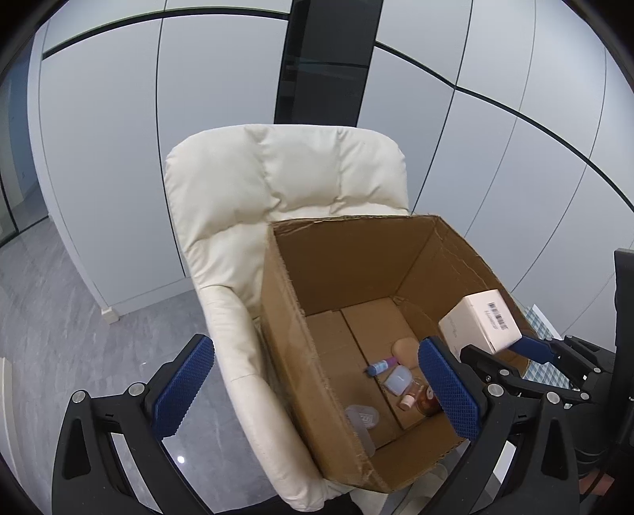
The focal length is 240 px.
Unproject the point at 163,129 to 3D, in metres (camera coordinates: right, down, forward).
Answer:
(-0.422, -0.385, 0.500)

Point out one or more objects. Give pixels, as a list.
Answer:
- tall dark glass strip (328, 59)

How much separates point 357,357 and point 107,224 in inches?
31.54

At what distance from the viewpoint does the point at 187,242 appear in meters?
0.323

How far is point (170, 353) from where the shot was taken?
28.79 inches

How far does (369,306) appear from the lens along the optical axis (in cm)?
48.4

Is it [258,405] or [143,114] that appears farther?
[143,114]

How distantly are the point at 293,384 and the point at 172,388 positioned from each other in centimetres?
18.5

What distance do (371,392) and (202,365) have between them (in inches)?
13.14

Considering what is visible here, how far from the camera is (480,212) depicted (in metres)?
1.189

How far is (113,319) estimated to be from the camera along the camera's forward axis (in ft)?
2.395

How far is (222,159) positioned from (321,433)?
0.382m

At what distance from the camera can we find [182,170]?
29.8 cm

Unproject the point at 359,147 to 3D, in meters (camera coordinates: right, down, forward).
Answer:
(0.094, -0.256, 0.466)

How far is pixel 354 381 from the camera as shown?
36.0 cm

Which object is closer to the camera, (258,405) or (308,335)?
(308,335)

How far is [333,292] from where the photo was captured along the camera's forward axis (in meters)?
0.409

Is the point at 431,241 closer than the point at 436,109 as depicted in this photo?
Yes
